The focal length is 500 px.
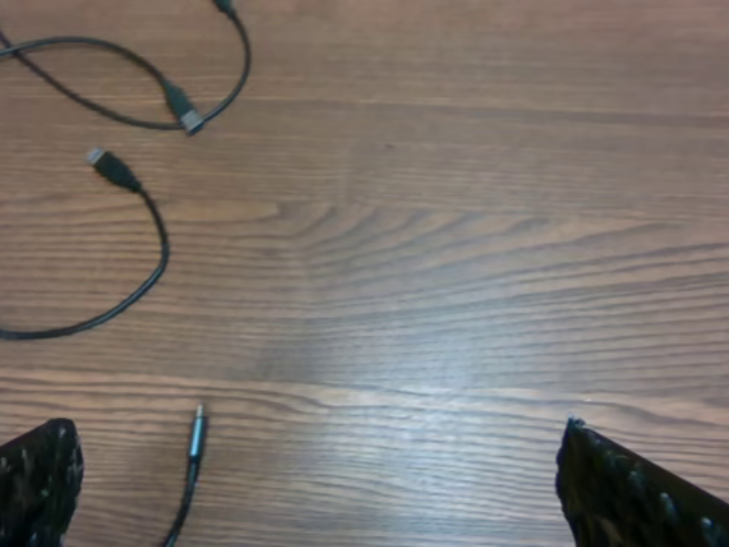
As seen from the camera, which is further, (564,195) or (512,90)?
(512,90)

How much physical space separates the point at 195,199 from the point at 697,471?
13.99 inches

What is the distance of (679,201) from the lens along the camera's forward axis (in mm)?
366

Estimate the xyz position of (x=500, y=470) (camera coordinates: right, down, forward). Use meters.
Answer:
(0.078, 0.114, 0.291)

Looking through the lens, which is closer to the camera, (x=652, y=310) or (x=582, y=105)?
(x=652, y=310)

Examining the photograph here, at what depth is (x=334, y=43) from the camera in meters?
0.393

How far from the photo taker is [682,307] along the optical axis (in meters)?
0.337

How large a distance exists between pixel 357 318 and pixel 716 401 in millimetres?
225

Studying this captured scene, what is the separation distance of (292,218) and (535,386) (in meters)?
0.190

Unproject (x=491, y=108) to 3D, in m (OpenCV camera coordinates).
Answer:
(0.095, -0.125, 0.382)

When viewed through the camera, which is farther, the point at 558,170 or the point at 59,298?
the point at 558,170

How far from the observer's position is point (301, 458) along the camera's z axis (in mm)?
284

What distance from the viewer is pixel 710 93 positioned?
1.321ft

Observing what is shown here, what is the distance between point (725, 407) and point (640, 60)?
270mm

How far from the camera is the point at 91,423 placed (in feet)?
0.917

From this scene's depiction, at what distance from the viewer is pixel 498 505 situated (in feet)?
0.934

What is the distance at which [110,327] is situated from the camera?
0.300 metres

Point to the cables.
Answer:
[113, 167]
